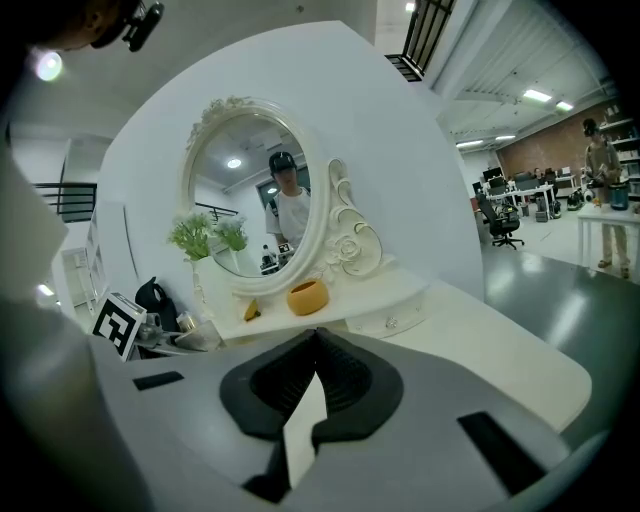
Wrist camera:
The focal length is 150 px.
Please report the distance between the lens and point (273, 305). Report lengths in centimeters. 42.4 cm
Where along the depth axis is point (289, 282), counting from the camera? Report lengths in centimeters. 40.3 cm
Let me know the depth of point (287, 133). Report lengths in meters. 0.376 m
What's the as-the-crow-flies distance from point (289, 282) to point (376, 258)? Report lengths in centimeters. 23.9 cm
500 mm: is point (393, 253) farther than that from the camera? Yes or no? no
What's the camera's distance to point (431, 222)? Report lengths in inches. 14.7 in
